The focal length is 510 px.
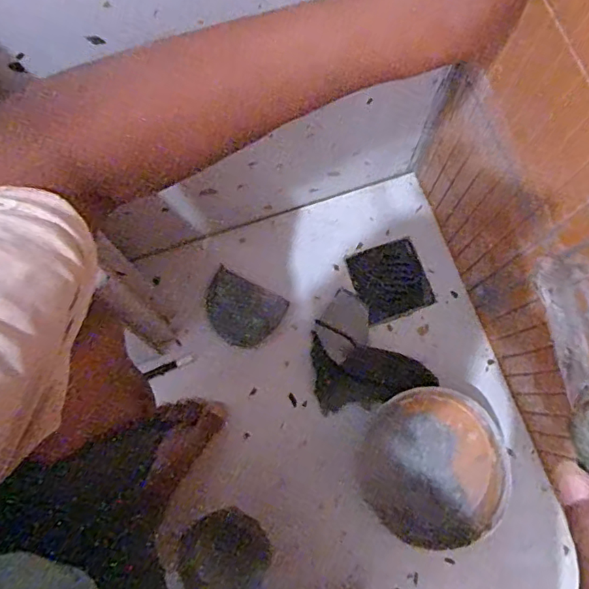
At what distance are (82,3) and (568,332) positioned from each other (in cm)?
36.0

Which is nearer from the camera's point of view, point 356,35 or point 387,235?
point 356,35

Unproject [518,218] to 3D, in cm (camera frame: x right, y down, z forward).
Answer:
(24.1, -8.1, 52.8)

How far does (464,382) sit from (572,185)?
1.275 feet

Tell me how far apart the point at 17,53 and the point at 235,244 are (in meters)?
0.48

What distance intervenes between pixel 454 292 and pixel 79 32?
61.0 cm

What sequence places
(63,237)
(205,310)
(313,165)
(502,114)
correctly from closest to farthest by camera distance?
(63,237), (502,114), (313,165), (205,310)

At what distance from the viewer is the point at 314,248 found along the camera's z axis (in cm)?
79.3

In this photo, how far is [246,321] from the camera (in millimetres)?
766

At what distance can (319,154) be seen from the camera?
2.118 ft

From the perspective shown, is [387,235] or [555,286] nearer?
[555,286]

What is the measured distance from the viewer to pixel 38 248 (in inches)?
9.67

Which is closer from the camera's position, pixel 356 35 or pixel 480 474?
pixel 356 35

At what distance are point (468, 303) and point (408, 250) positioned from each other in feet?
0.41

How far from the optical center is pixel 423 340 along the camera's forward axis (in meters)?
0.76

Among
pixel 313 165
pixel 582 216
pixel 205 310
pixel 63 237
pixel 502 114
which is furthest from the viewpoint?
pixel 205 310

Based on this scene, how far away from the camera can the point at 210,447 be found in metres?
0.73

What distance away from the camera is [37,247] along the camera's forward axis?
24.5 cm

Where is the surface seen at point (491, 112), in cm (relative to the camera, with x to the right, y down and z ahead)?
(20.6, -19.0, 51.0)

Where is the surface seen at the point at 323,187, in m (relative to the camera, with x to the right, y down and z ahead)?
(0.045, -0.162, 0.766)

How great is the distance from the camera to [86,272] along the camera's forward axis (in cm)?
27.8

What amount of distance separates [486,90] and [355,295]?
36.1 centimetres

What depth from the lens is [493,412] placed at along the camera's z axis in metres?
0.72
